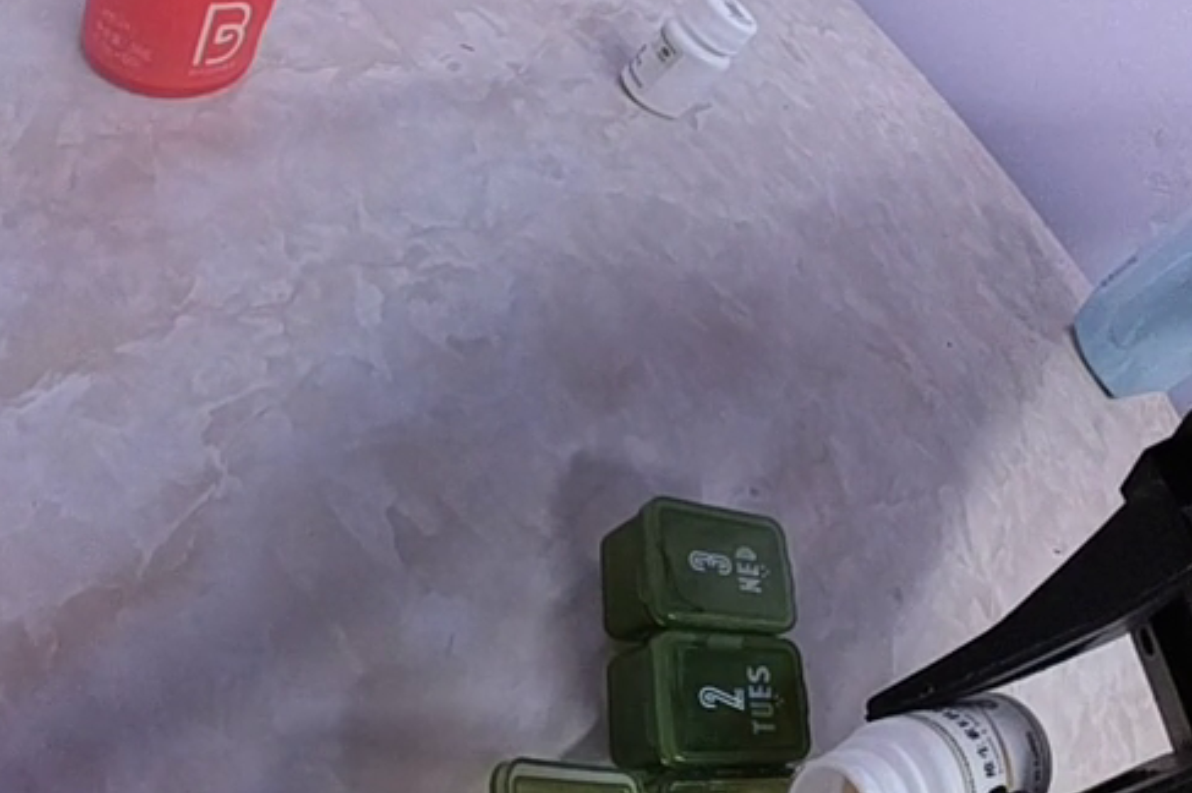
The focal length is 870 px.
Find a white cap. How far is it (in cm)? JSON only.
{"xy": [723, 25], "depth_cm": 28.8}
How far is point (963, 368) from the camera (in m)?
0.358
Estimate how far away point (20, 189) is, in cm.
16.4
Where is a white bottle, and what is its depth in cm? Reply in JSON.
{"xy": [679, 64], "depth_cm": 30.0}
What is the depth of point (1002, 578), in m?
0.297
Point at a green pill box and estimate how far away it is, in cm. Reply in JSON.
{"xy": [689, 566], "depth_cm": 18.2}
